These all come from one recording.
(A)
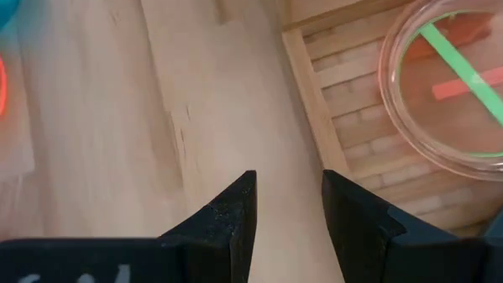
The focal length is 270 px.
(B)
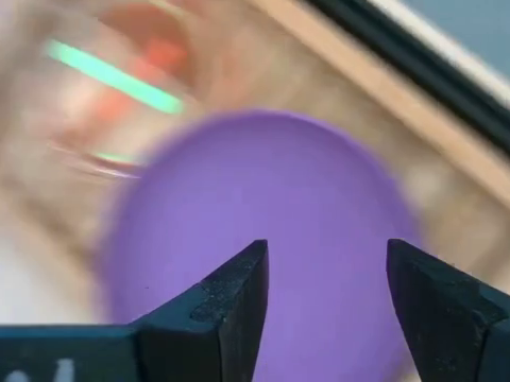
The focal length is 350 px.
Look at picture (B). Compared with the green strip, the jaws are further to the right in the image.
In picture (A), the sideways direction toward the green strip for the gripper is right.
